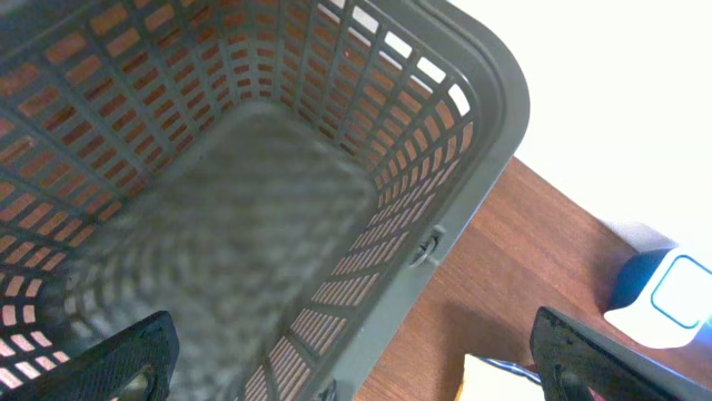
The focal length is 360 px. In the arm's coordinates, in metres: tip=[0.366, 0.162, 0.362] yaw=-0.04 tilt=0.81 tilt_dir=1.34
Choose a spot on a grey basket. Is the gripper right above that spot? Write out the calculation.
Grey basket: at (307, 124)
Where the gripper would land: (298, 326)
Offset right in the image ≈ 0.001 m
Offset up in the image ≈ 0.261 m
Image right, in the arm's axes = (cos(yaw), sin(yaw)) = (cos(-0.04), sin(-0.04)) = (0.999, -0.040)
Image up, in the arm's axes = (-sin(yaw), cos(yaw)) = (0.040, 0.999)
Move = offset right × image right + offset up × image up = 0.001 × (0.999, -0.040) + 0.261 × (0.040, 0.999) = (0.011, 0.261) m
Target = tip + move = (0.366, 0.162) + (0.011, 0.261) = (0.377, 0.423) m
Distance to move = √(0.011² + 0.261²) = 0.261 m
Lined up (within 0.02 m)? 0.261 ≥ 0.02, so no
